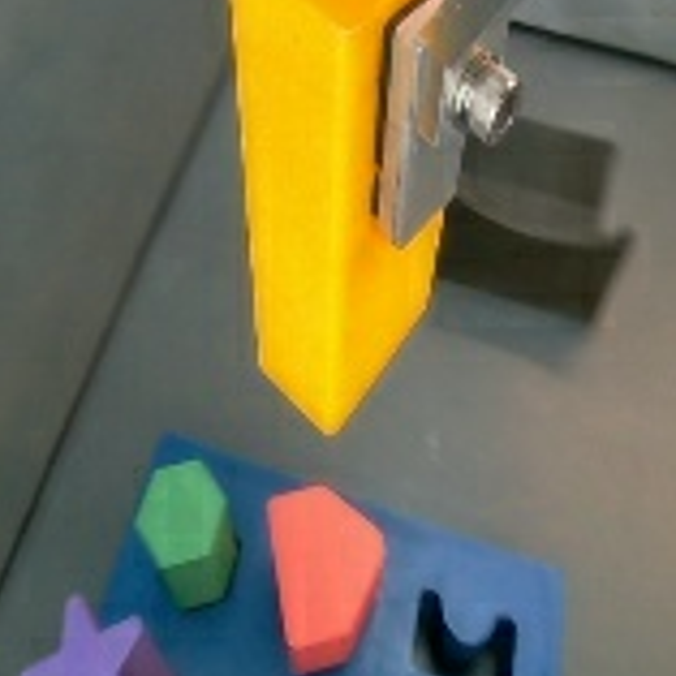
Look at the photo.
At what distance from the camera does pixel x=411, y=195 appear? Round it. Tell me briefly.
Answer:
Approximately 0.13 m.
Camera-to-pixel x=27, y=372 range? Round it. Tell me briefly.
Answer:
About 0.42 m from the camera.
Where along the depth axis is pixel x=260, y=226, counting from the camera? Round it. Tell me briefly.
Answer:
I'd say 0.16 m.
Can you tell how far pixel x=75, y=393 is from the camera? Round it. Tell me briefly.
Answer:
Roughly 0.44 m from the viewpoint.
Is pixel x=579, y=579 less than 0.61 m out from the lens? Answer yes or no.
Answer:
Yes
